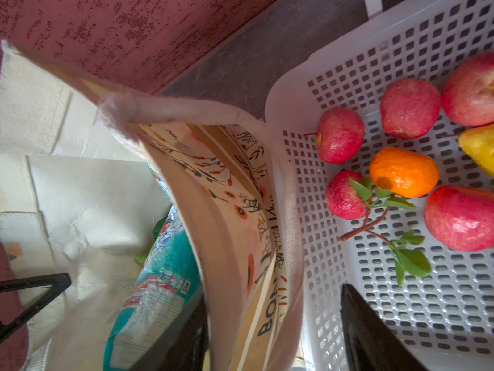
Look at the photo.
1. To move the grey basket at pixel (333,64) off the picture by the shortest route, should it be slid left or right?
right
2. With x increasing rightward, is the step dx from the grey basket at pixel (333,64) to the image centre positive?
no
